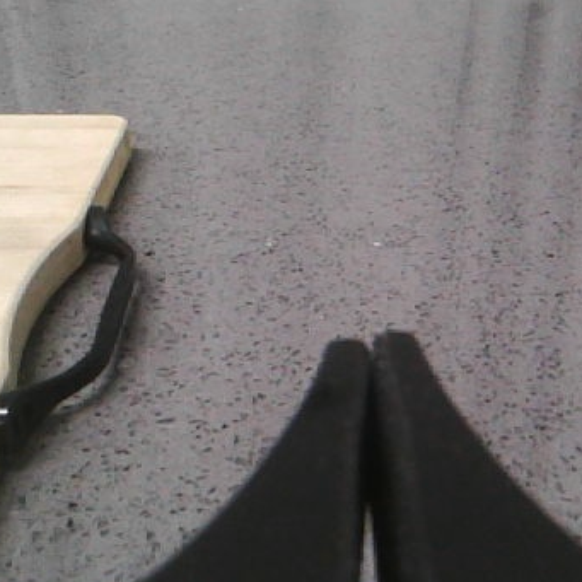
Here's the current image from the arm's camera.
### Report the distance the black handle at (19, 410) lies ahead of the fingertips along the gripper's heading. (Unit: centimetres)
Roughly 7.4 centimetres

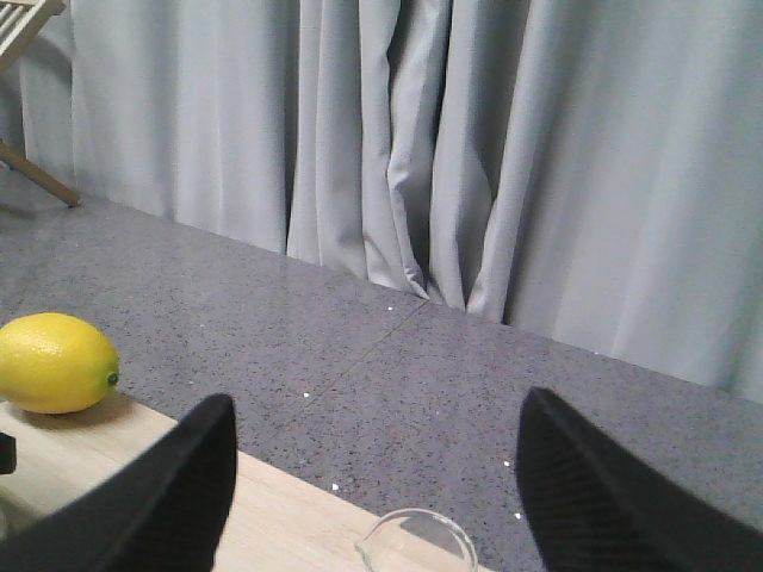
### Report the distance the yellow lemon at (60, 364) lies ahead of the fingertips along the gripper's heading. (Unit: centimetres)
Roughly 22.3 centimetres

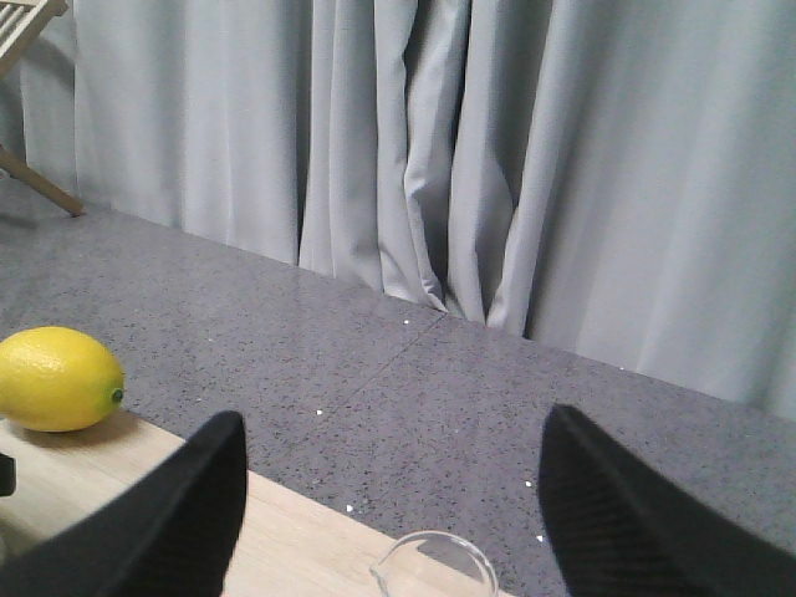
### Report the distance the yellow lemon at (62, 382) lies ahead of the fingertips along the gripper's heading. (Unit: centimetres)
Roughly 22.2 centimetres

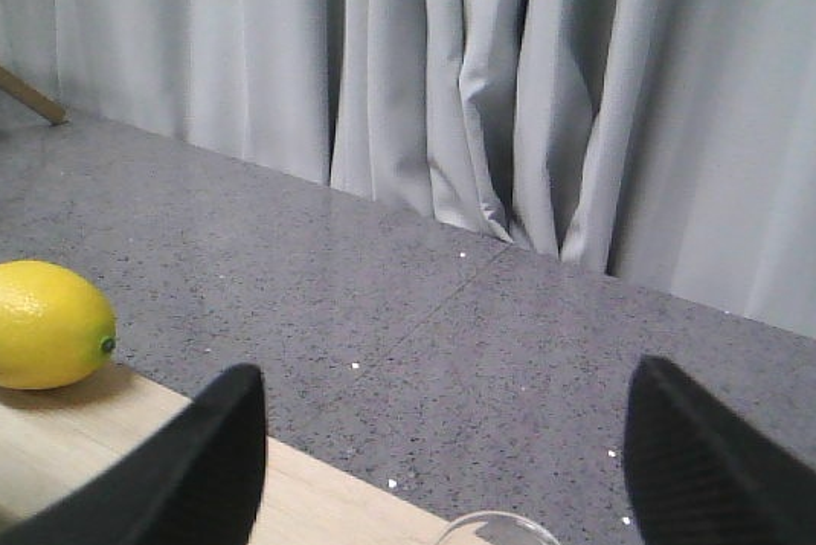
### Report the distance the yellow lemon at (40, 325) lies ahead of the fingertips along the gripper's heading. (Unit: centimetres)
Roughly 22.3 centimetres

